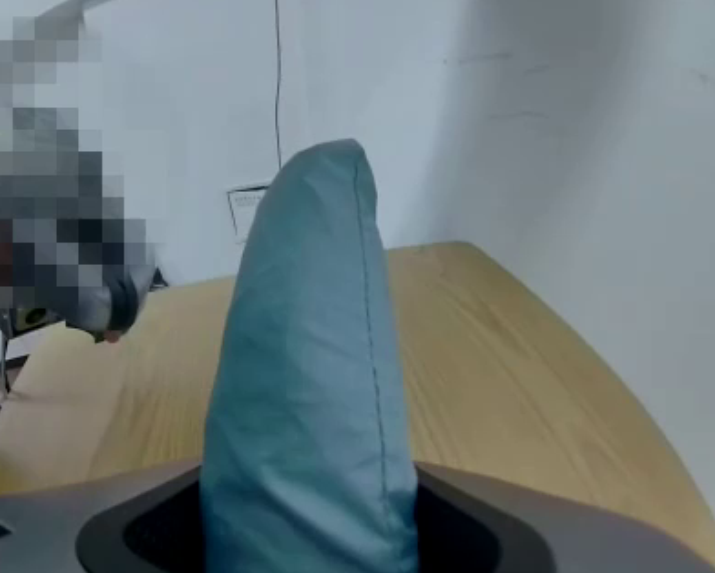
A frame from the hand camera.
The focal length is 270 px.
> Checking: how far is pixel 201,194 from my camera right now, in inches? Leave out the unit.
37.8
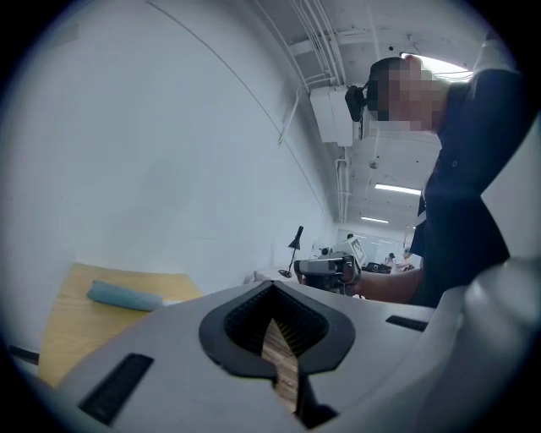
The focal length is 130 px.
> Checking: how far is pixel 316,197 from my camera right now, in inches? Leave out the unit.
106.6
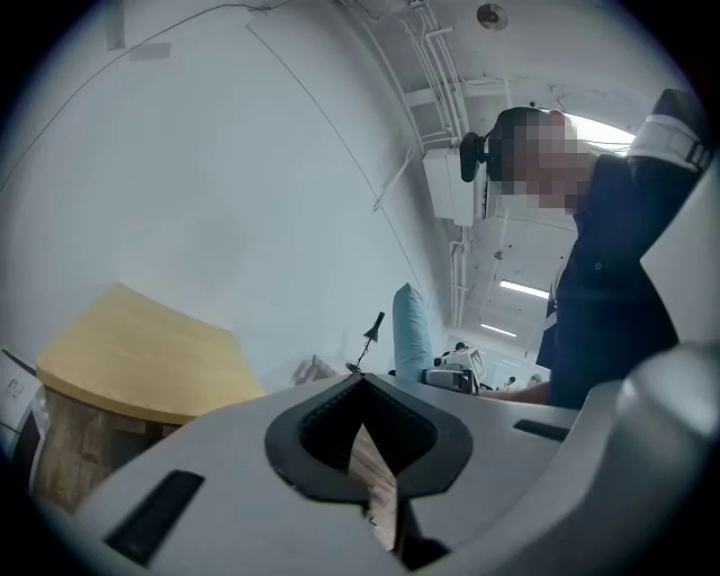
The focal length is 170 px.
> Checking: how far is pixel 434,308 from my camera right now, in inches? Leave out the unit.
157.2
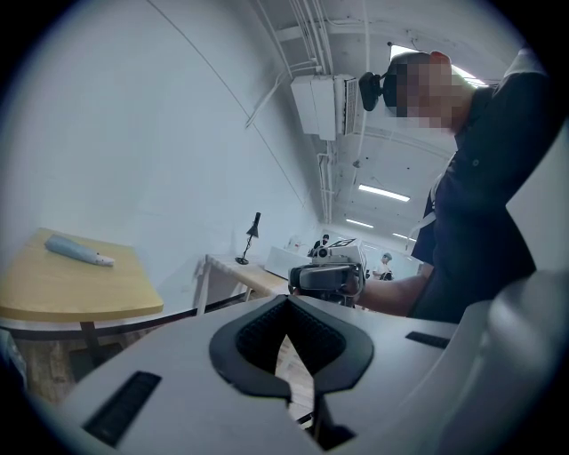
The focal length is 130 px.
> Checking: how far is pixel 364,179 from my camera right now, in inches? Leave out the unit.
141.5
